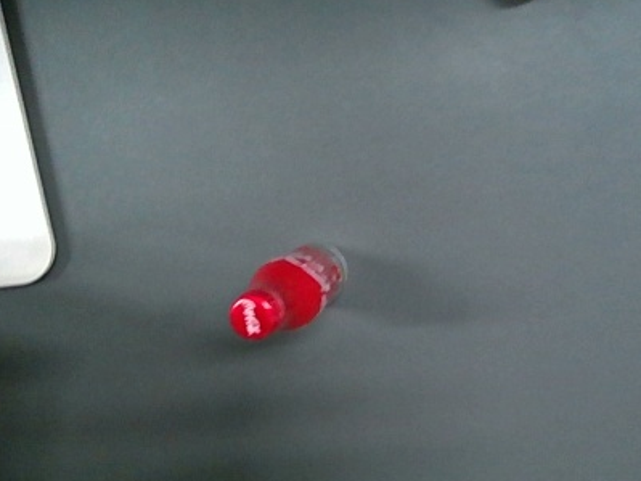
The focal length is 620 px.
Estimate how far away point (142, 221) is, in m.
0.546
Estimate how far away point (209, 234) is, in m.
0.545
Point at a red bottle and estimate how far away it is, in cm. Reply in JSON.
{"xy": [291, 288], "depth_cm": 40.1}
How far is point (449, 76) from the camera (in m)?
0.508
